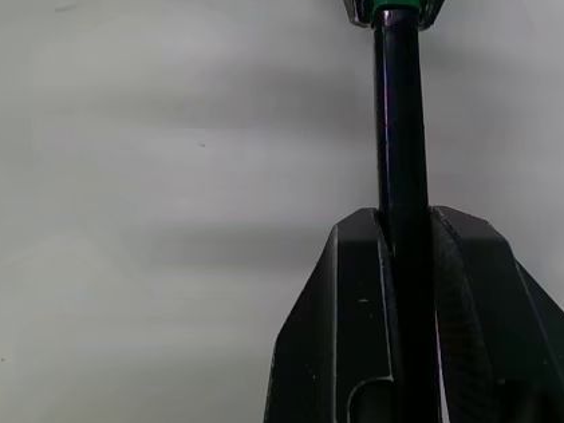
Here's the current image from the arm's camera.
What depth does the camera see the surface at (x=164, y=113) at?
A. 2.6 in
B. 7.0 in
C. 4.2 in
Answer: B
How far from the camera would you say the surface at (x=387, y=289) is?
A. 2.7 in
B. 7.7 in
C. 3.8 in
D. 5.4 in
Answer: A
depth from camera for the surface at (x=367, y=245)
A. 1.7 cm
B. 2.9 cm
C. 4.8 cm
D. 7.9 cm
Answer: D
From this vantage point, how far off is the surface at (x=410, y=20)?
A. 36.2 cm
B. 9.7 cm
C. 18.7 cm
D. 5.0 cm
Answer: B
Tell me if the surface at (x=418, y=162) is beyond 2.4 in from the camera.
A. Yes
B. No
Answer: A
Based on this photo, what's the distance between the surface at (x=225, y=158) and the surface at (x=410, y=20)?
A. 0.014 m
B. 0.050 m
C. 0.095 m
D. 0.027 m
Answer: C
